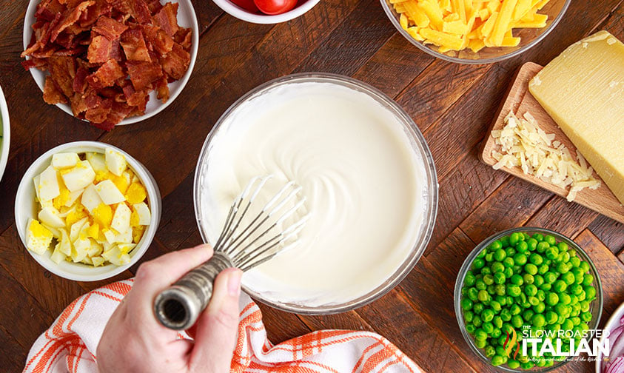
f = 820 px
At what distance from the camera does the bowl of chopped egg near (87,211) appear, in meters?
Around 0.755 meters.
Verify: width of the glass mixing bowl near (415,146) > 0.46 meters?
No
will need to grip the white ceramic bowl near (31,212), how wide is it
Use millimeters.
Probably around 130 millimeters.
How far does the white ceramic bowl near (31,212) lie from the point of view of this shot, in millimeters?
Its depth is about 756 millimeters.
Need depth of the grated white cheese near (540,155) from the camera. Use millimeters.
Maybe 765 millimeters.
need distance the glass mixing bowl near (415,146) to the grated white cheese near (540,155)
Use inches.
approx 4.9 inches
